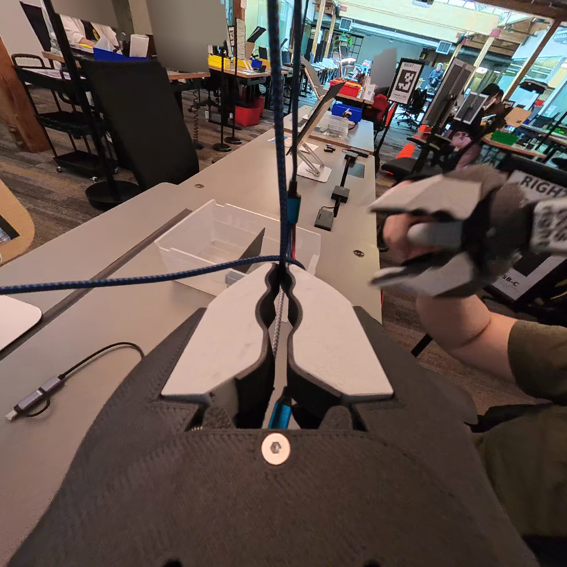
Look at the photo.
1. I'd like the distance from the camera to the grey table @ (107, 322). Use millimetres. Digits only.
415
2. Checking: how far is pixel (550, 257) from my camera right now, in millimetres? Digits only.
542
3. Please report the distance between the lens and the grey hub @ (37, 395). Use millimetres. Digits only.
316
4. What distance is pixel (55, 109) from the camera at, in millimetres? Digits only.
3072
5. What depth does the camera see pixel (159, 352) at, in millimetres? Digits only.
76
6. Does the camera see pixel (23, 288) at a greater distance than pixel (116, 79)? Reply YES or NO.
NO.
